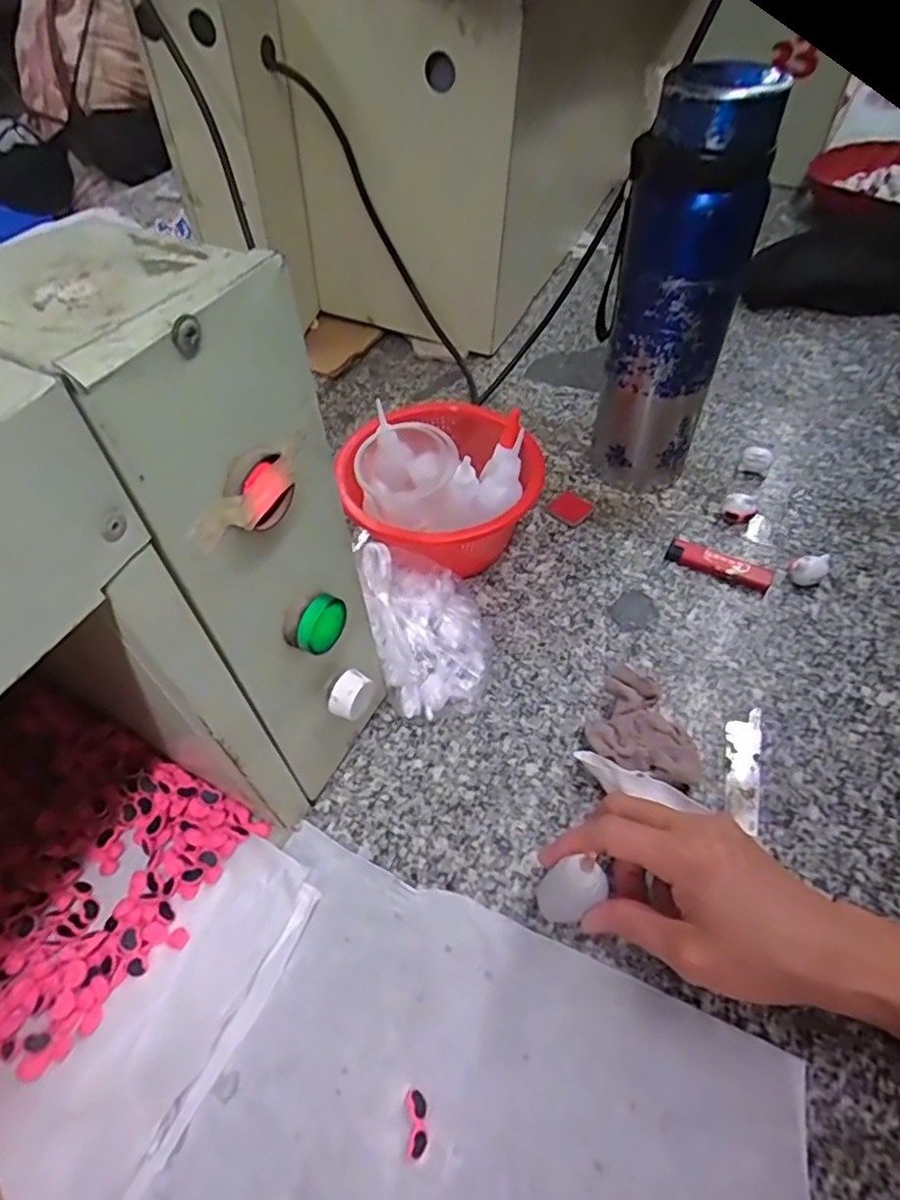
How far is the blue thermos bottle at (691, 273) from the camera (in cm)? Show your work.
Opposite edges: (724, 60), (637, 489)
Physical size ≈ 31.0 cm
Size in the image = √((724 − 637)² + (489 − 60)²) = 438 px
Focal length ≈ 630 px
Depth = focal length × physical size / size in the image = 630 × 31.0 / 438 = 44.6 cm
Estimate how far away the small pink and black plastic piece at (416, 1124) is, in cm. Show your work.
Opposite edges: (415, 1088), (417, 1161)
Physical size ≈ 3.3 cm
Size in the image = √((417 − 415)² + (1161 − 1088)²) = 73 px
Depth = focal length × physical size / size in the image = 630 × 3.3 / 73 = 28.5 cm
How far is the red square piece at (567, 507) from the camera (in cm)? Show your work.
Opposite edges: (553, 499), (587, 518)
Physical size ≈ 3.3 cm
Size in the image = √((587 − 553)² + (518 − 499)²) = 39 px
Depth = focal length × physical size / size in the image = 630 × 3.3 / 39 = 53.3 cm
